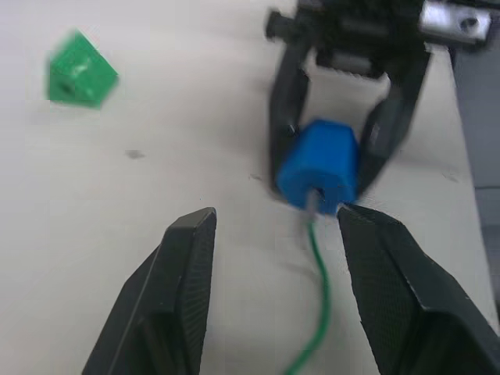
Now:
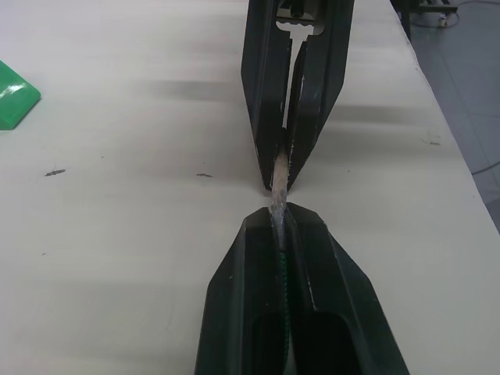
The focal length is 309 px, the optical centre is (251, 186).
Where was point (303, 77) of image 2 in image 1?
moved
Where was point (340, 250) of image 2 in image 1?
on the gripper
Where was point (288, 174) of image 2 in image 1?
moved
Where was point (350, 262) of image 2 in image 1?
on the gripper
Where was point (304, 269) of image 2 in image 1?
on the gripper
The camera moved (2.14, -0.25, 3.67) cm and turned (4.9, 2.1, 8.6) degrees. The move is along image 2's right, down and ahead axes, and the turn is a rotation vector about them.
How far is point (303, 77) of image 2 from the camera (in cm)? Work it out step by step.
Match in image 1: it moved, so can't triangulate
Estimated depth: about 9.9 cm
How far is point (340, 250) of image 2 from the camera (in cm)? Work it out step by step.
Match in image 1: it moves with the camera, so can't triangulate
Estimated depth: about 7.3 cm
